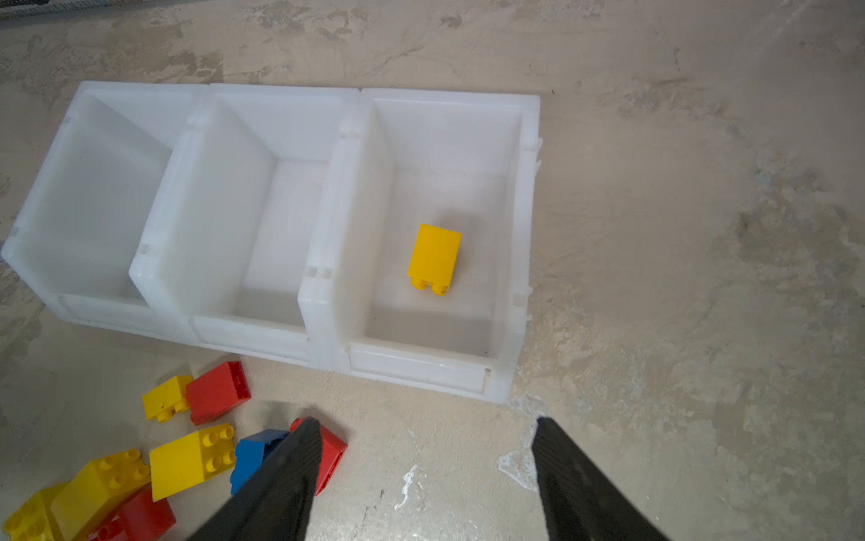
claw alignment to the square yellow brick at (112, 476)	0.230 meters left, 0.143 meters down
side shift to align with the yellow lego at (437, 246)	0.010 meters right
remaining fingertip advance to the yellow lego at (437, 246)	0.143 meters
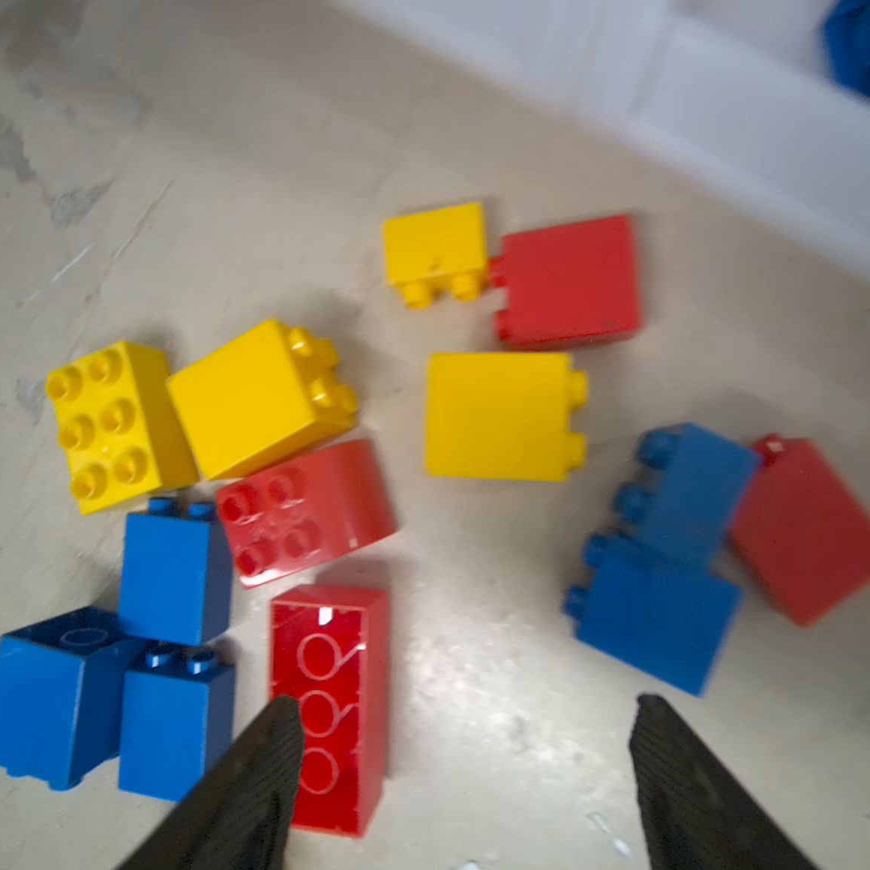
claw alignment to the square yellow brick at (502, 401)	0.011 meters right, 0.035 meters up
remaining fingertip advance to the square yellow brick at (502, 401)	0.065 meters
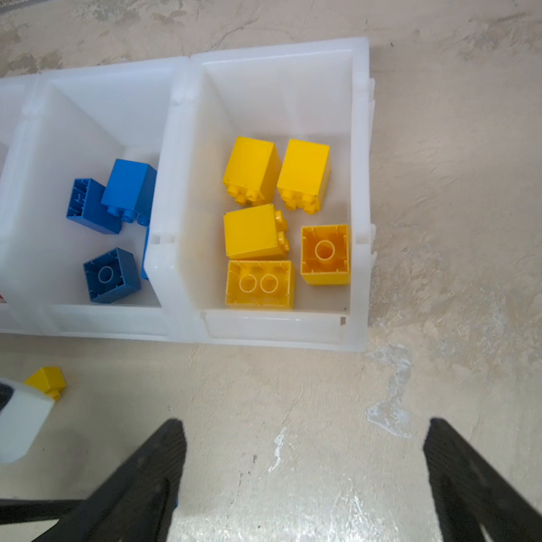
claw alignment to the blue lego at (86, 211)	0.168 meters left, 0.016 meters up
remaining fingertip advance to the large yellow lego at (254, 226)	0.150 meters
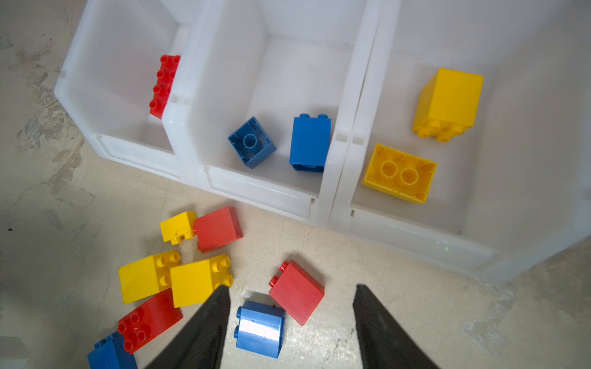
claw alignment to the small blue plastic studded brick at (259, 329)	0.027 meters left, 0.102 meters down
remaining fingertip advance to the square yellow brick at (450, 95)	0.106 meters
